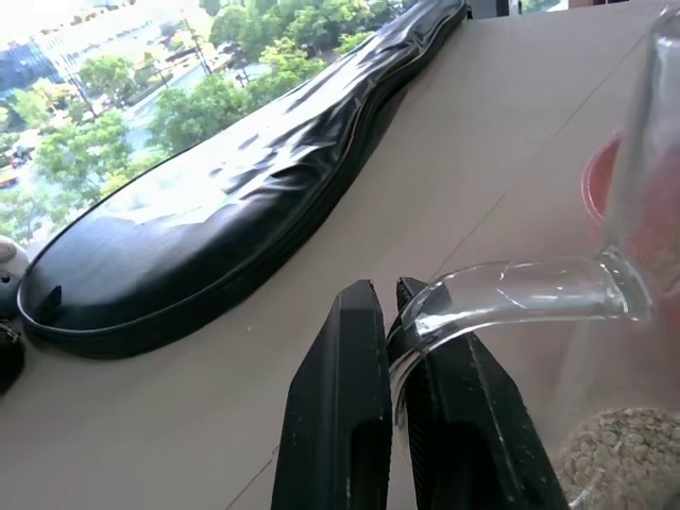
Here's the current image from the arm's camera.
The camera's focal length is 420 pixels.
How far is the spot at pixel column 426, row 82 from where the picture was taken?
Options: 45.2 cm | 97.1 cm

45.2 cm

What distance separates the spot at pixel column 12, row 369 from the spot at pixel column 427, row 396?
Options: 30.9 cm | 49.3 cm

30.9 cm

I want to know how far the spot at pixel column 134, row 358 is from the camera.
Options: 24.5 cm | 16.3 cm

24.5 cm

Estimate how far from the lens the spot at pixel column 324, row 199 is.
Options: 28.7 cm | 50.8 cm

28.7 cm

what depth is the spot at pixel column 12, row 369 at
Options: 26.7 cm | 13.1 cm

26.7 cm

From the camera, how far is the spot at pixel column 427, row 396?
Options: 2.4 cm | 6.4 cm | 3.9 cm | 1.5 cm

6.4 cm

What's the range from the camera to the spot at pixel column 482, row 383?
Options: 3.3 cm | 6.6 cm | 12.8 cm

6.6 cm

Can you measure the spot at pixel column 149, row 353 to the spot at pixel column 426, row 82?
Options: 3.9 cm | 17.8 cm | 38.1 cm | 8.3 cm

38.1 cm

